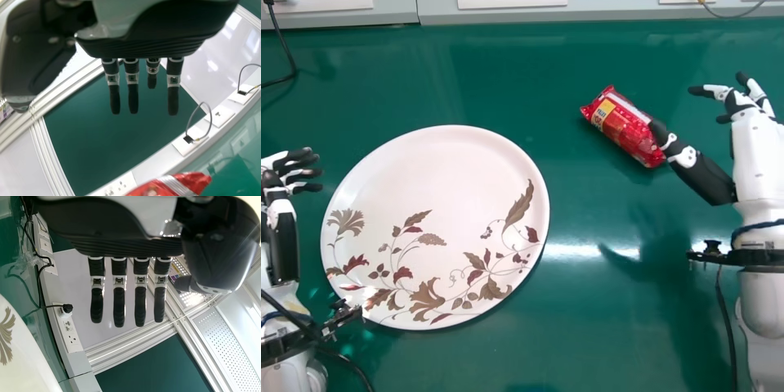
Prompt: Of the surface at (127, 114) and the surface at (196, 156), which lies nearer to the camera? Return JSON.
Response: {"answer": "surface at (196, 156)"}

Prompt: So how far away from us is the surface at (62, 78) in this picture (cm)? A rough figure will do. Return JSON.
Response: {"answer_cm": 76}

